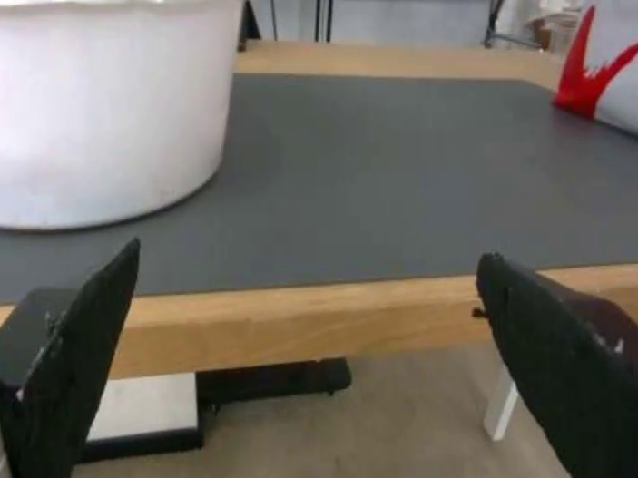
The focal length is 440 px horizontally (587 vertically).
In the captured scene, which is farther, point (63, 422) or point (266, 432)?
point (266, 432)

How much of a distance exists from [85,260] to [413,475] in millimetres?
1084

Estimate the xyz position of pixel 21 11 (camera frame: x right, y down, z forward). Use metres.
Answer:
(-0.128, -0.074, 0.179)

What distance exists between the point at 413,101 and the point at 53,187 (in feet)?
1.33

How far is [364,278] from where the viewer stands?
0.789 ft

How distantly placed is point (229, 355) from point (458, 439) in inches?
46.25

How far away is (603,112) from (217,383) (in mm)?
1050

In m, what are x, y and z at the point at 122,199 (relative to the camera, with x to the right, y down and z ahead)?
(-0.113, -0.017, 0.243)

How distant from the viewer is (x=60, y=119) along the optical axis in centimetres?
20.6

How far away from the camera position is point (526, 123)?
0.49 meters

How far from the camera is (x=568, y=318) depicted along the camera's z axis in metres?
0.10

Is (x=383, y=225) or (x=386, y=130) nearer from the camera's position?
(x=383, y=225)

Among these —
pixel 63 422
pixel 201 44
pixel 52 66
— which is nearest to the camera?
pixel 63 422

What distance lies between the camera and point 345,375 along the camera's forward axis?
1.36 meters

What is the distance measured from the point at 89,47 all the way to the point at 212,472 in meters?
1.02

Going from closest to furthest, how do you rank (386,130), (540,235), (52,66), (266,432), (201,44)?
(52,66)
(201,44)
(540,235)
(386,130)
(266,432)

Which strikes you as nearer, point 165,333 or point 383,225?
point 165,333

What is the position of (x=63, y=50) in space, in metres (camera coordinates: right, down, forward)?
(-0.117, -0.065, 0.193)

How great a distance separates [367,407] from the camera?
1.29m

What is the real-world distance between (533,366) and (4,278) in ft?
0.73

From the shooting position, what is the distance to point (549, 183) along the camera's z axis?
37.3cm

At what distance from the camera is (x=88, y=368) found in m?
0.09

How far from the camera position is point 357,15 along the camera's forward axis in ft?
10.16
